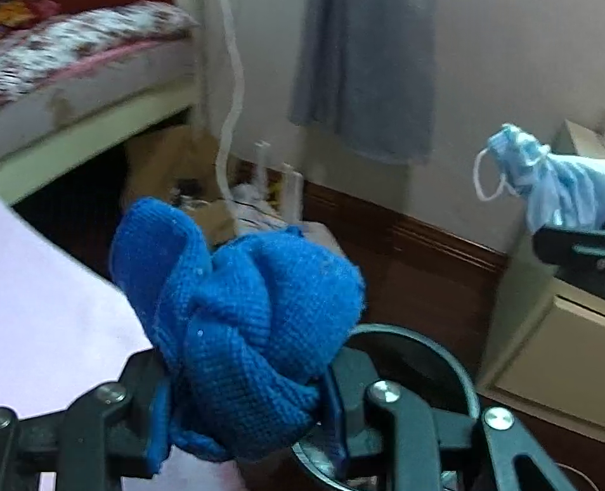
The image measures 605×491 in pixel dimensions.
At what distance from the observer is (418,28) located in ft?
1.86

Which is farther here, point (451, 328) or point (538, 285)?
point (451, 328)

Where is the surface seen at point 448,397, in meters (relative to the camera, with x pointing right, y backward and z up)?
(0.203, -0.477, -0.207)

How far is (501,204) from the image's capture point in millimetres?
833

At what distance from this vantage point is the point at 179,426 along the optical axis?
3.29 inches

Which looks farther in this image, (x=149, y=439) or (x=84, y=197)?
(x=84, y=197)

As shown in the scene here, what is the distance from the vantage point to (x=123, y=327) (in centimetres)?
24.0

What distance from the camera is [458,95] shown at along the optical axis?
74.7cm

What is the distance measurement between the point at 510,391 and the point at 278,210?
0.72 meters

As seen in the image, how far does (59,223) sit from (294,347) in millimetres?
1119

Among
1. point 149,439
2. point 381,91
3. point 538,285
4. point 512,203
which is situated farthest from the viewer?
point 512,203

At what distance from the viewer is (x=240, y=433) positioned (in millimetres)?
80

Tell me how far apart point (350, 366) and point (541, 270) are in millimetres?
609

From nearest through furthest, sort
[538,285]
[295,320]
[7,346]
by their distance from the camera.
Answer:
[295,320]
[7,346]
[538,285]

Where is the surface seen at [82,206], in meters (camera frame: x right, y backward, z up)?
(-0.657, -1.027, 0.111)

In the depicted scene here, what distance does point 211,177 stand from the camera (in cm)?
106.4

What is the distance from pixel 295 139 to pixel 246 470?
803mm

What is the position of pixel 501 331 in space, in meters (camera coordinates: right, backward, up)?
(0.396, -0.684, -0.172)

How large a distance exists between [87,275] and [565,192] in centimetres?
32.4

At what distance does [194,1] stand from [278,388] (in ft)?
3.48

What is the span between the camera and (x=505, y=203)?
32.57 inches

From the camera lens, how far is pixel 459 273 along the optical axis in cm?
94.2

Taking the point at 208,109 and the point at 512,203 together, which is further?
the point at 208,109
